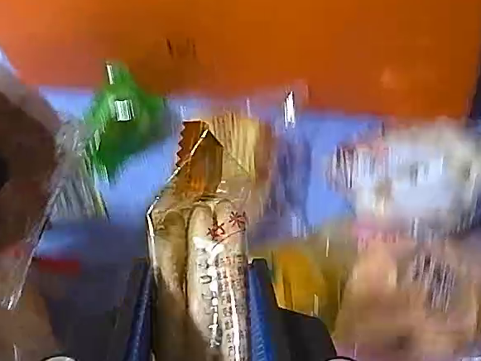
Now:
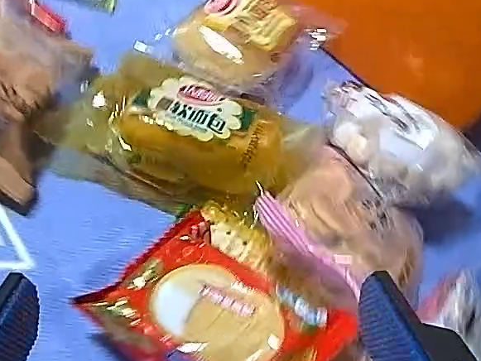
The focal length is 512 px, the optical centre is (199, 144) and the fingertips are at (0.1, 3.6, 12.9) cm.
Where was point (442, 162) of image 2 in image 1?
[465, 174]
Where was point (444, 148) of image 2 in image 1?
[458, 160]
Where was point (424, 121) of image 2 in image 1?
[426, 158]
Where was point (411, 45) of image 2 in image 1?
[374, 65]
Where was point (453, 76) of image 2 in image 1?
[430, 69]
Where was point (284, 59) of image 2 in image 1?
[272, 163]
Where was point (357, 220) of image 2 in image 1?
[414, 301]
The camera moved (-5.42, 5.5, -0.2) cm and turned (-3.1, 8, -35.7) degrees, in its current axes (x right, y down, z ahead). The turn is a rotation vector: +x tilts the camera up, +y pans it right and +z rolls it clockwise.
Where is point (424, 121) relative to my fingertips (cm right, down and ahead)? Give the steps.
Same point in image 1: (426, 158)
Lens distortion: large, but it has little effect on this depth
Without the rotation = (426, 158) rotated by (3.1, -8, 35.7) degrees = (309, 234)
Shift in x = 309 − 424 = -115 px
Pixels from centre = 309 − 199 = 110 px
Depth = (focal length × move right − pixels from centre × move ahead) / shift = (512 × (-5.42) − 110 × (-0.2)) / (-115) = (-2775.04 − (-22)) / (-115) = -2753.04 / (-115) = 23.9 cm
Right of the camera ≈ 11.3 cm
Down from the camera ≈ -1.1 cm
Offset = (right, down, depth) − fingertips = (11.3, -1.1, 23.9) − (0.1, 3.6, 12.9) = (11.2, -4.7, 11.0) cm
Between the fingers? no
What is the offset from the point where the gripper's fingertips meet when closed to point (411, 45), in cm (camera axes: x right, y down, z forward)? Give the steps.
Same point in image 1: (374, 65)
Lens distortion: too large to triangulate
Estimated depth ≈ 28.4 cm
Right of the camera ≈ 12.7 cm
Down from the camera ≈ -5.9 cm
Offset = (right, down, depth) − fingertips = (12.7, -5.9, 28.4) − (0.1, 3.6, 12.9) = (12.6, -9.5, 15.5) cm
Between the fingers? no
